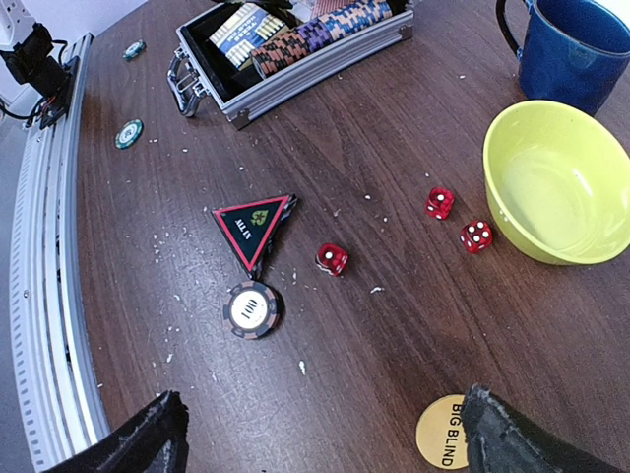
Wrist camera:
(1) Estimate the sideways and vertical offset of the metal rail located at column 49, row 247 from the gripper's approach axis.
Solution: It's 31.4 cm to the left and 4.7 cm down in the gripper's frame.
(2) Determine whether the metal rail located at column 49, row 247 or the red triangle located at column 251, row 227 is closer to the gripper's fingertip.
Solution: The red triangle, it's closer.
